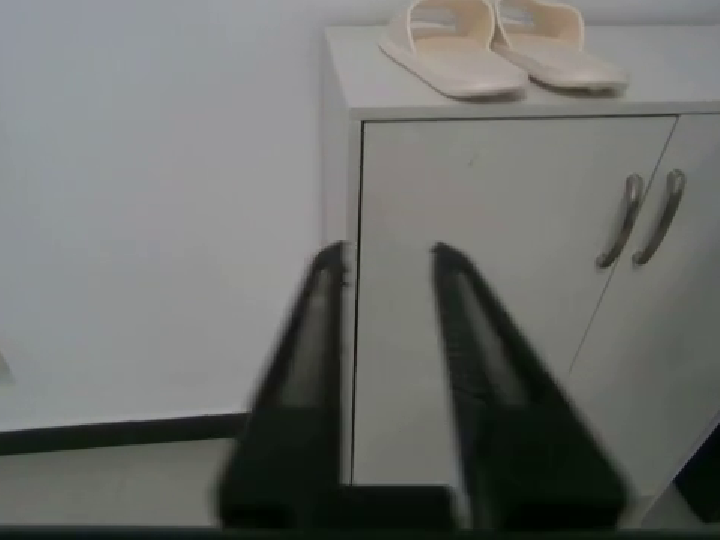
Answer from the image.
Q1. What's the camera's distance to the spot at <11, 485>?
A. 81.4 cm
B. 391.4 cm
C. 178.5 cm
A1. A.

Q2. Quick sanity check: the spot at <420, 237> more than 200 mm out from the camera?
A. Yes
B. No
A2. A.

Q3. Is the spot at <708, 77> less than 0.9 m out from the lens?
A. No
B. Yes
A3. B.

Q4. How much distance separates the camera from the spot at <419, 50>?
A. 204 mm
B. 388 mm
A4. B.

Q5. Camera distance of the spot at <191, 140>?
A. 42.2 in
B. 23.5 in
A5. B.

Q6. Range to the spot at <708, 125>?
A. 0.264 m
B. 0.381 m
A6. B.

